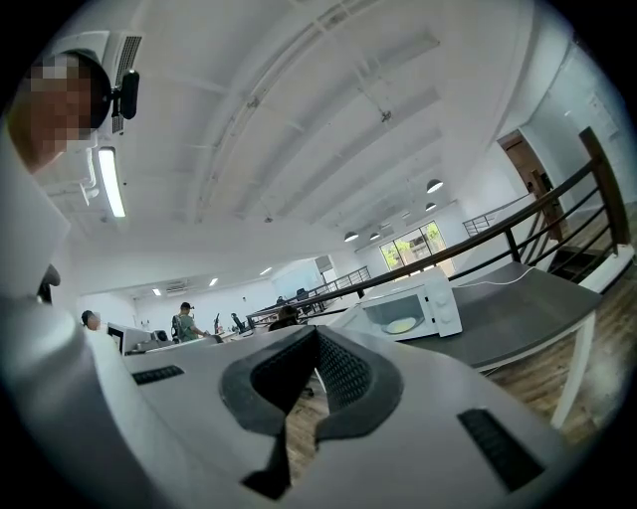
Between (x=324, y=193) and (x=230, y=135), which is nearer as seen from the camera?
(x=230, y=135)

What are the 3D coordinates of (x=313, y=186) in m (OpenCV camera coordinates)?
(-0.148, -1.952, 4.107)

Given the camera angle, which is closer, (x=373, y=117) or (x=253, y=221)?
(x=373, y=117)

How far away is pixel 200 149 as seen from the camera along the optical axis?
170.5cm

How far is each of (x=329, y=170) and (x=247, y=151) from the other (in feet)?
7.12

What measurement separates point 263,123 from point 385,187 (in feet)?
15.81

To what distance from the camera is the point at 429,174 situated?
4716 millimetres

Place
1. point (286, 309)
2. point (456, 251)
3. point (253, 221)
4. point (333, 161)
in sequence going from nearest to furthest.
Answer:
point (456, 251) < point (286, 309) < point (333, 161) < point (253, 221)

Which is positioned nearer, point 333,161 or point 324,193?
point 333,161

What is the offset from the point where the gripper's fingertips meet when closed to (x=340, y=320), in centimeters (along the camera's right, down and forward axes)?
(10.8, 24.4, 53.1)

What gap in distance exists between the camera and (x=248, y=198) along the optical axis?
11.792 ft

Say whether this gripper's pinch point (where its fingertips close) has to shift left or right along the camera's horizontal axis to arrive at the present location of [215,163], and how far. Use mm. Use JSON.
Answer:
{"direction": "left", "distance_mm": 1661}

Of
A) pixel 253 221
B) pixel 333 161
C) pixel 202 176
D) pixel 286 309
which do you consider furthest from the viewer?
pixel 253 221

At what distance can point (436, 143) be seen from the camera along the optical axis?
3.32 m

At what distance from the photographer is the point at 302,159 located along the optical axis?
3.13 m

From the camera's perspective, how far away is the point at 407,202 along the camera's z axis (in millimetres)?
6366

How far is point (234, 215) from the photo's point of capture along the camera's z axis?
397.5 centimetres

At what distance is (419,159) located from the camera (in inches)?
157.85

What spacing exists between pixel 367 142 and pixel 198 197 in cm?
396.7

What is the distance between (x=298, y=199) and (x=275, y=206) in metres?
0.75

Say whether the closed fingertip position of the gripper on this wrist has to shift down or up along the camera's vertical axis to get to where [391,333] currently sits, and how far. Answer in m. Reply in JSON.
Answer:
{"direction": "down", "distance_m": 0.355}

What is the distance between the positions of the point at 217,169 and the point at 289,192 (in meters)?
2.22

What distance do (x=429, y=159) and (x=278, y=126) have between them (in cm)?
512.4

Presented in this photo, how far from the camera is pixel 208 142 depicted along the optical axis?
1.66 m

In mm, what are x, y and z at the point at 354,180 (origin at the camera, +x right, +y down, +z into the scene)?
(1193, -2410, 4551)

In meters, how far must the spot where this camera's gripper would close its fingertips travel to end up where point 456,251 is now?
1.44

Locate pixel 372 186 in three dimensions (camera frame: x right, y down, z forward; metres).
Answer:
(1.939, -2.417, 4.922)
